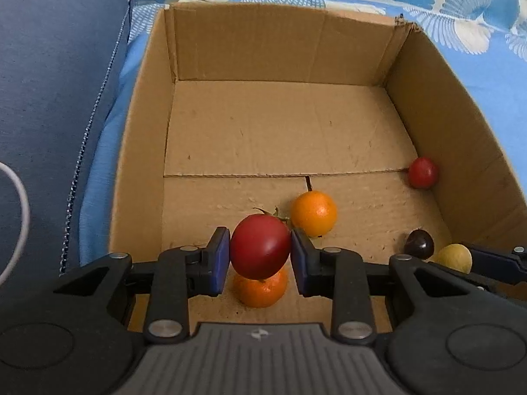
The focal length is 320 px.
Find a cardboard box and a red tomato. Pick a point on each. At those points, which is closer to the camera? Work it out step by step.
Cardboard box: pixel (252, 99), depth ≈ 36.1 cm
Red tomato: pixel (260, 243), depth ≈ 14.0 cm
Depths: 14.0 < 36.1
Answer: red tomato
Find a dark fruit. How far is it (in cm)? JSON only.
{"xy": [418, 246], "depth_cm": 24.9}
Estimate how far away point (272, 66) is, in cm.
36.4
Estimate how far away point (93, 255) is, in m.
0.252
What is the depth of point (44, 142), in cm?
21.7
